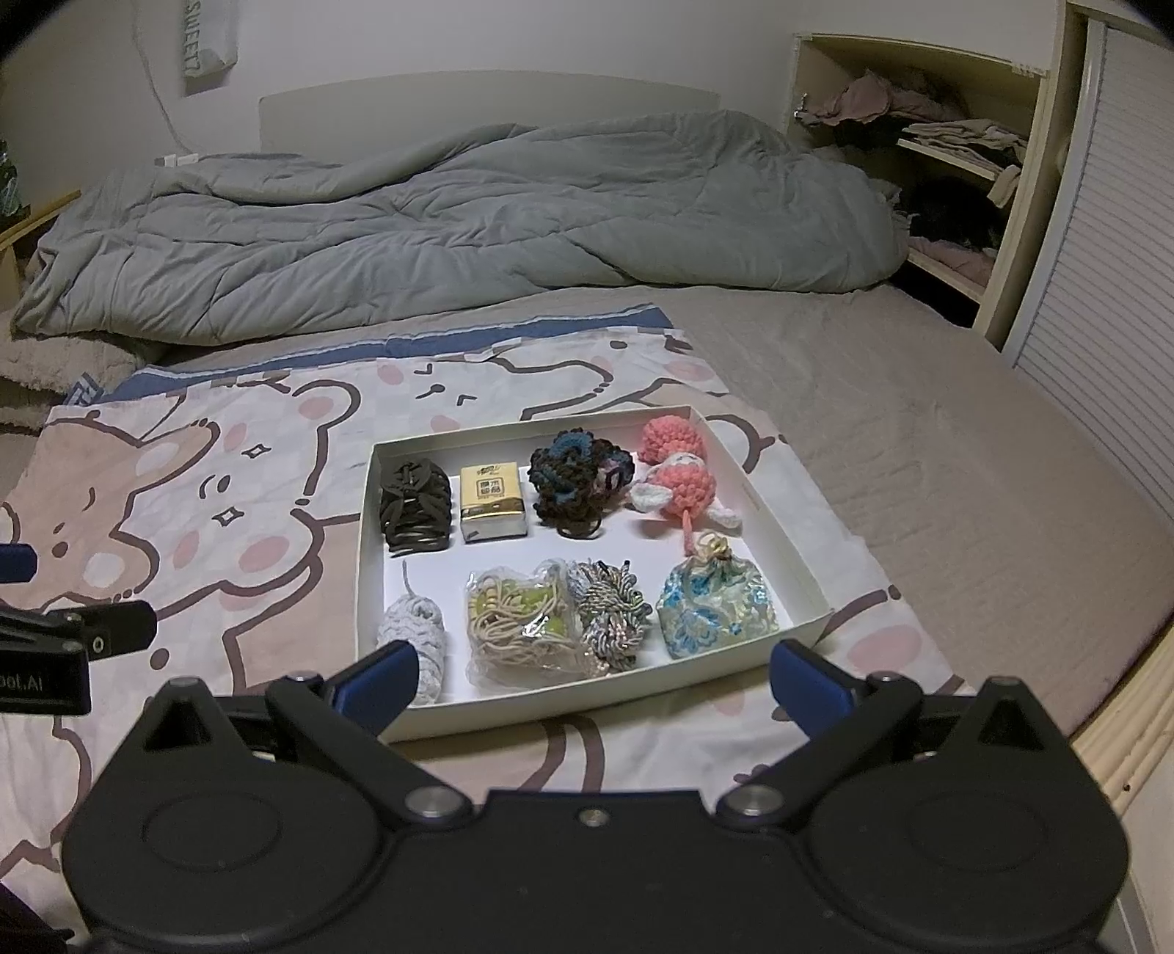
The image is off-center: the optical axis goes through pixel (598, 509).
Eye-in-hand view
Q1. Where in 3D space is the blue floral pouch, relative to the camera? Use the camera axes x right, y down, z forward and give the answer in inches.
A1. 3.3, 2.8, 15.2

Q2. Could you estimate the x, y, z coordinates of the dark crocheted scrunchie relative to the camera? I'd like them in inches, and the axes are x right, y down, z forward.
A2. -0.6, -1.2, 17.8

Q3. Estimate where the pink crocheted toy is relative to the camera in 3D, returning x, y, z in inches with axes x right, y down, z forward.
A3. 2.7, -1.3, 18.2

